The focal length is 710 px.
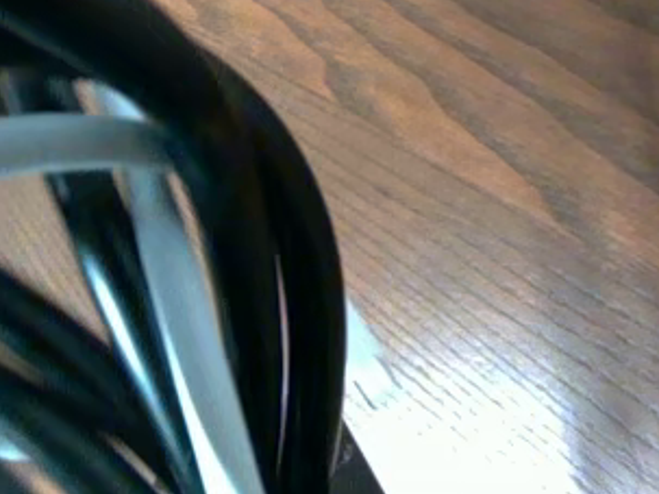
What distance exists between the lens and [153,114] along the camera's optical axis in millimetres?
78

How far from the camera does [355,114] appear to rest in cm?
24.1

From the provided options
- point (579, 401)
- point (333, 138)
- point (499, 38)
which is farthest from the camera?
point (333, 138)

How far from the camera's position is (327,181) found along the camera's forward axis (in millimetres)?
244

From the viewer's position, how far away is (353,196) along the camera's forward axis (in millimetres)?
237

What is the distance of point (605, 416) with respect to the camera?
0.185m

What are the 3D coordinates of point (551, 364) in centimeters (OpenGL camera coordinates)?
(5.7, -3.1, -19.4)

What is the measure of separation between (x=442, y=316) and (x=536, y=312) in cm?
2.7

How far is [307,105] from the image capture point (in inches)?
9.99

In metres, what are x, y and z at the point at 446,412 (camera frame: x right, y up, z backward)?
(0.033, -0.047, -0.209)

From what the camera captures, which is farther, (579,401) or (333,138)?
(333,138)

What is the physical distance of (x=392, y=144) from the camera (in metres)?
0.231

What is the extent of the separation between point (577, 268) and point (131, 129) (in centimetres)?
14.6

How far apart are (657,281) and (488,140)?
0.060 metres

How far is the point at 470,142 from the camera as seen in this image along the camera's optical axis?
21.5cm

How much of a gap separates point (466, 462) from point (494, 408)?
1.8cm

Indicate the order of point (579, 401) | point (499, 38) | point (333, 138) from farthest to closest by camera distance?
point (333, 138), point (499, 38), point (579, 401)

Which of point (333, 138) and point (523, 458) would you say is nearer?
point (523, 458)

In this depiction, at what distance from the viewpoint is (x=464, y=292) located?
0.691 ft

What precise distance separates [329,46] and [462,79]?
0.180ft

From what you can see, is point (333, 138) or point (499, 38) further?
point (333, 138)

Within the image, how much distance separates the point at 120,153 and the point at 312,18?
7.71 inches

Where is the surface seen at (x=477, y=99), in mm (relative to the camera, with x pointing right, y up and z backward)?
(43, 44, -216)
